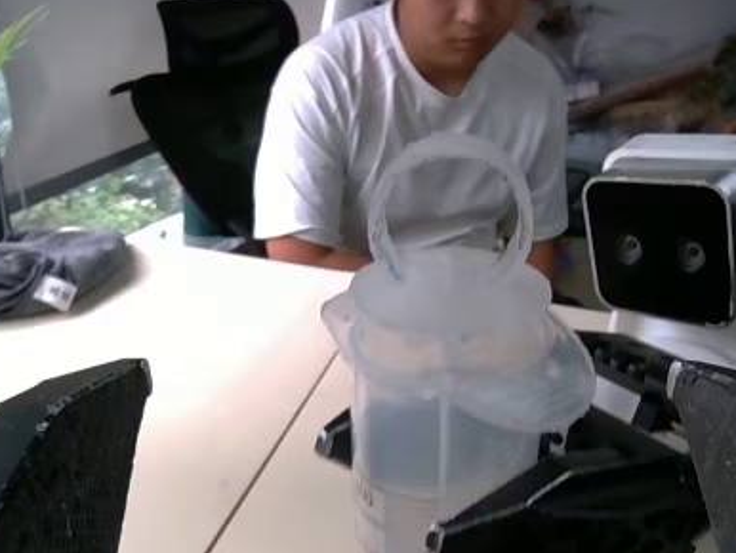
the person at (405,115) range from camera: 1.02 meters
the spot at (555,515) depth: 0.15 meters
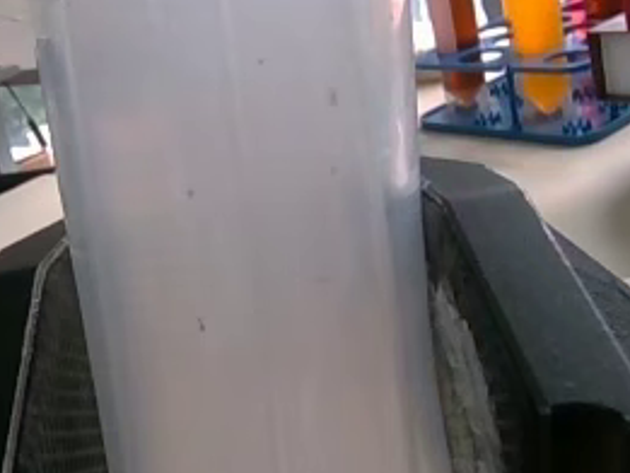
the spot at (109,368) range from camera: 0.08 meters
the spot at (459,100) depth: 0.63 meters
